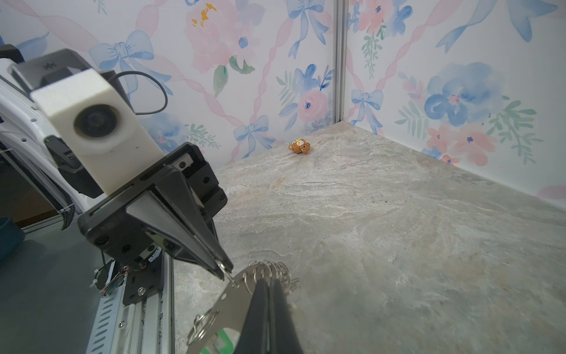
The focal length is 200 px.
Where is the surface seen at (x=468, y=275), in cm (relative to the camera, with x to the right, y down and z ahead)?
(31.3, 14.4, 31.3)

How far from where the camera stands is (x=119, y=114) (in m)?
0.113

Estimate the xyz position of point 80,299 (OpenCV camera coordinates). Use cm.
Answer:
(-38.2, 22.9, 39.8)

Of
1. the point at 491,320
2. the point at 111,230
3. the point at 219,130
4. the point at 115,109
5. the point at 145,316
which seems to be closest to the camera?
the point at 115,109

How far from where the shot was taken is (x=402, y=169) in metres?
0.536

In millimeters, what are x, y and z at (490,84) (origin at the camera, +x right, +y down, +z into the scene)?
(479, -189, 432)

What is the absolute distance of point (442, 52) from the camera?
487mm

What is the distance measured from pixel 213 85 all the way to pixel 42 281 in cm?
62.7

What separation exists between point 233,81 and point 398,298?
66.9 cm

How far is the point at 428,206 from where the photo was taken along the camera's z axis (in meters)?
0.426

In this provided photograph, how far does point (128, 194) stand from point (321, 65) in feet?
2.611

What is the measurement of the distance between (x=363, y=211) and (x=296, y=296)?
0.756 feet

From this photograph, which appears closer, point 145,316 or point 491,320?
point 491,320

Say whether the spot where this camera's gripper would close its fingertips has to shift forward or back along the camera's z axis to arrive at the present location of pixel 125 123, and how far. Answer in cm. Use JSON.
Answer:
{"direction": "forward", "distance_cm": 2.3}

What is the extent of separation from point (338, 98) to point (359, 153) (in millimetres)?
311

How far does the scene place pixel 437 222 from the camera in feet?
1.296

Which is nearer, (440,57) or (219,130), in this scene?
(440,57)

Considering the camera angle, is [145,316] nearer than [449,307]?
No

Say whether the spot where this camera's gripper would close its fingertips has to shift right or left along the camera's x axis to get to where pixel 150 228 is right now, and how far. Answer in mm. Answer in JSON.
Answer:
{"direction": "left", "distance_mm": 81}

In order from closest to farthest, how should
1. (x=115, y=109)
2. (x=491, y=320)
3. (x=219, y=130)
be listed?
(x=115, y=109), (x=491, y=320), (x=219, y=130)

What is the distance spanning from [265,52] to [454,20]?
1.591 ft

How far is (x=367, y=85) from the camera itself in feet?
2.317

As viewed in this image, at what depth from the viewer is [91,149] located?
11.0 cm

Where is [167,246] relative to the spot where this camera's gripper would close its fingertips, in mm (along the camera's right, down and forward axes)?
(-85, 2, 68)

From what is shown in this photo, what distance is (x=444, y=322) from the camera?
0.893 ft

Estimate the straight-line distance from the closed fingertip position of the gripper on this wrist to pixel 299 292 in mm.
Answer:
278

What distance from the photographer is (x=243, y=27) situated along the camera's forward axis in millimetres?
598
